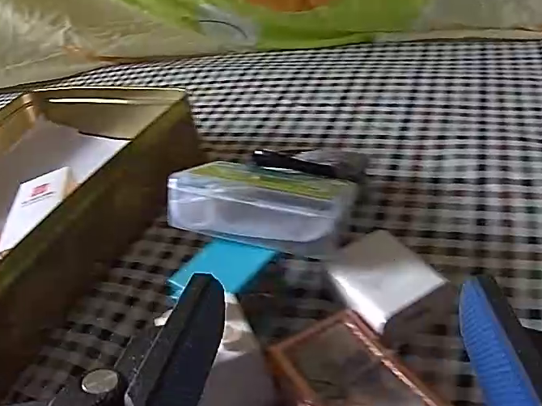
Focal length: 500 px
To centre the brown framed box near <374, 394> in the photo, should the camera be panned right or left? right
Is the claim 'the gold tin near <42, 293> is not on the right side of the photo' correct? yes
